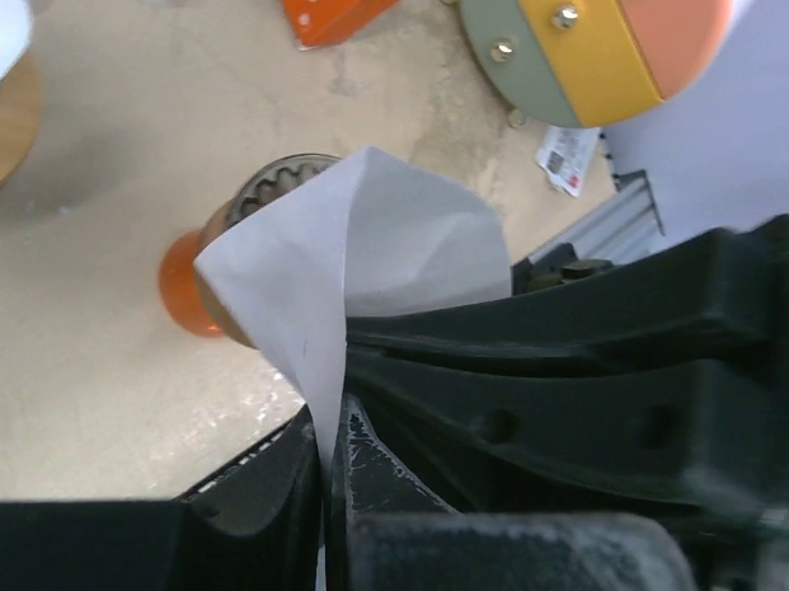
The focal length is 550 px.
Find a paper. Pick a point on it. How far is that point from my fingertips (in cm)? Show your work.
Where the fingertips would meet: pixel (336, 403), depth ≈ 14.8 cm
Paper: pixel (377, 244), depth ≈ 14.1 cm
Ahead = object depth - fingertip depth = 14.1 - 14.8 = -0.7 cm
Right of the fingertips ≈ 1.1 cm
Down from the fingertips ≈ -4.2 cm
Distance = √(ahead² + right² + down²) = √((-0.7)² + 1.1² + (-4.2)²) = 4.4 cm
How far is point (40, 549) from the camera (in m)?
0.03
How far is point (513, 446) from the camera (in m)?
0.11
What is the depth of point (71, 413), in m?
0.39
